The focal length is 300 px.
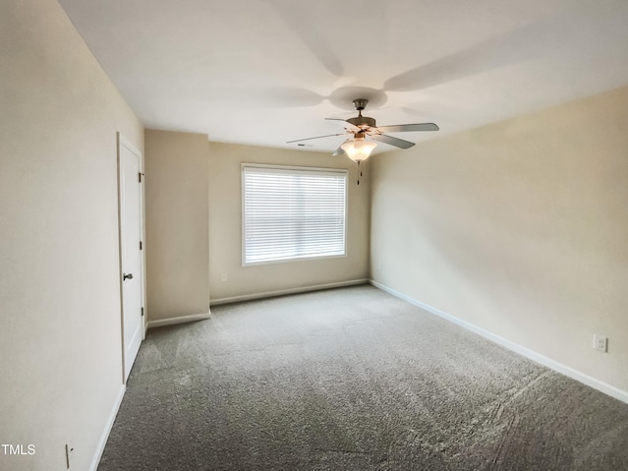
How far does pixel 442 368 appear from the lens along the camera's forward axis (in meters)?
2.83

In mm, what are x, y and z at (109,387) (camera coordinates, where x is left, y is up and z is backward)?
(1393, -1039, -2072)

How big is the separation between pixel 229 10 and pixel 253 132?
231cm

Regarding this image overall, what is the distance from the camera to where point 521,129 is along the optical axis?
301 cm

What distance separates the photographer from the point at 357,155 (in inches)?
102

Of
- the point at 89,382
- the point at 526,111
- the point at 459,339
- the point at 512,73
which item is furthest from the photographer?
the point at 459,339

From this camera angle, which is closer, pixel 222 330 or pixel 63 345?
pixel 63 345

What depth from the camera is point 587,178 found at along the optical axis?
253cm

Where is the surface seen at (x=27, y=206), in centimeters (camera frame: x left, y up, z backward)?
(105, 10, -111)

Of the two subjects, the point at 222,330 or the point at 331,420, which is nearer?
the point at 331,420

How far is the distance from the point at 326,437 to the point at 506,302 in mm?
2446

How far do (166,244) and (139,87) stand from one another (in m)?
1.90

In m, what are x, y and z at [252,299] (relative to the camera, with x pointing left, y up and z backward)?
(0.96, -0.99, -4.72)

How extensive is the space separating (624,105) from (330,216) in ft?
12.1

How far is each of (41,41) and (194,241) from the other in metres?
2.74

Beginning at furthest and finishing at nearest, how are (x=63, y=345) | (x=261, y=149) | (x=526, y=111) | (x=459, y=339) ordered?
(x=261, y=149) > (x=459, y=339) > (x=526, y=111) > (x=63, y=345)

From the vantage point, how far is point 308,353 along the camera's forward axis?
3.09m

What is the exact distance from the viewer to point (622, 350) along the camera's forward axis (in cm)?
238

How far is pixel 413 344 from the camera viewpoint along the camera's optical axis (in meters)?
3.30

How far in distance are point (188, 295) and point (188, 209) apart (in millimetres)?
1081

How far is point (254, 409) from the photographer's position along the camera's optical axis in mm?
2237

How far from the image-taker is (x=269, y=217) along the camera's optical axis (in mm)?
4775
